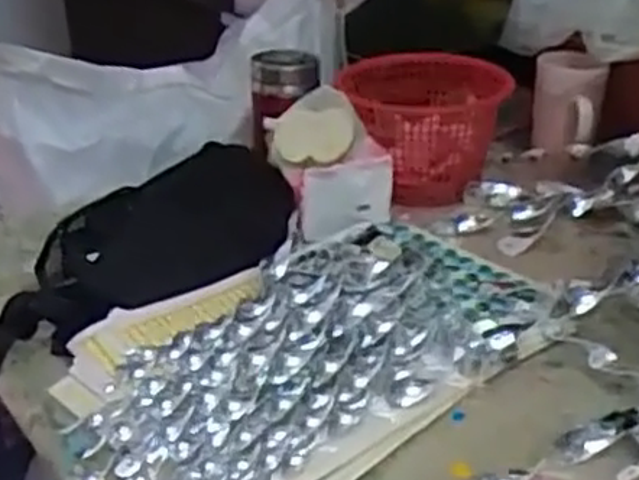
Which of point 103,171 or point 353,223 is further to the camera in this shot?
point 103,171

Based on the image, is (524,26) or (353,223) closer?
(353,223)

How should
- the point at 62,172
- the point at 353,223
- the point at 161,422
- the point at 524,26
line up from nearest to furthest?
the point at 161,422
the point at 353,223
the point at 62,172
the point at 524,26

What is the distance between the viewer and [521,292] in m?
0.792

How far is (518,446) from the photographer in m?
0.643

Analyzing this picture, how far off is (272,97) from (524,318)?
0.392 m

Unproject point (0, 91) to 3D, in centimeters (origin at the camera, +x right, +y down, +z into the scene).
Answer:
(-34.1, -15.9, 101.4)

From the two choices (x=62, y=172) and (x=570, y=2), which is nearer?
(x=62, y=172)

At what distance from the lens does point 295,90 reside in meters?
1.003

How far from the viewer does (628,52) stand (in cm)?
105.1

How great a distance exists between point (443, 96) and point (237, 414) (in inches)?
20.79

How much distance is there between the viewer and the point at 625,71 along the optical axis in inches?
41.21

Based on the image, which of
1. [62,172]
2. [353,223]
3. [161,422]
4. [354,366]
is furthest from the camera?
[62,172]

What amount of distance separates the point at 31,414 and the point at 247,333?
0.173m

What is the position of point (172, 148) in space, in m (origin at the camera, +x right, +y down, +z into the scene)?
(-0.165, -0.103, 1.060)

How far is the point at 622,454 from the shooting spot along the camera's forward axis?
627 millimetres

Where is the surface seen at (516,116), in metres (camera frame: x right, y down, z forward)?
(0.249, -0.156, 1.192)

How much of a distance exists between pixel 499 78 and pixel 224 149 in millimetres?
308

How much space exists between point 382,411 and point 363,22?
1.038 m

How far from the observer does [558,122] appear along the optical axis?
1.081 meters

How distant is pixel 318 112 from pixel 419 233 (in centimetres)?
15.4

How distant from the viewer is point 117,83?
1.107m

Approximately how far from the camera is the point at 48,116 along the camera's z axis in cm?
103.0
